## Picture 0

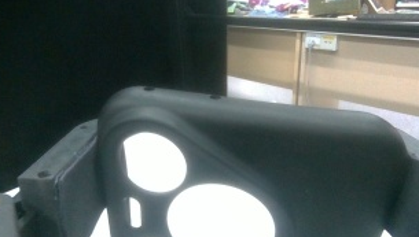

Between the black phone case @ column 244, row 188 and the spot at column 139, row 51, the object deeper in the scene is the spot at column 139, row 51.
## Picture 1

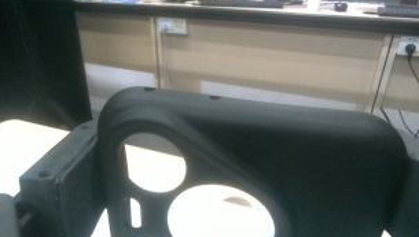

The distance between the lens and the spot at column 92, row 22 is 1.8 metres.
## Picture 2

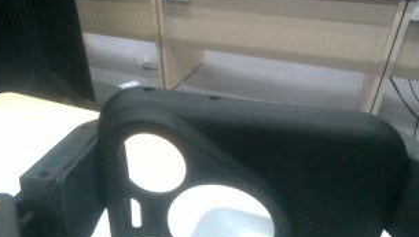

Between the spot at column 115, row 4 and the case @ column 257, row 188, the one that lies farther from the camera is the spot at column 115, row 4.
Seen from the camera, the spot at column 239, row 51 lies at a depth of 1.6 metres.
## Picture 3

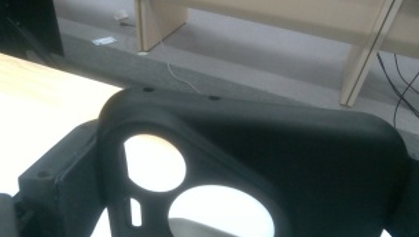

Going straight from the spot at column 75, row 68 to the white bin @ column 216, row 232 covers 1.6 metres.
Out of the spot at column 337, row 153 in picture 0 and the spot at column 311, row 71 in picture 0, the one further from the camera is the spot at column 311, row 71 in picture 0.
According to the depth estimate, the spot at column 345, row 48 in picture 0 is 1.5 metres from the camera.
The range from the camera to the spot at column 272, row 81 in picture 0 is 1.8 metres.
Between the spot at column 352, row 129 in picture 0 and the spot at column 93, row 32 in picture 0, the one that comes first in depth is the spot at column 352, row 129 in picture 0.
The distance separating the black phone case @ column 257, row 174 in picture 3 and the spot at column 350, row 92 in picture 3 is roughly 1.6 metres.
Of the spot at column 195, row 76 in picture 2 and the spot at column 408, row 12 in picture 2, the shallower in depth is the spot at column 408, row 12 in picture 2.
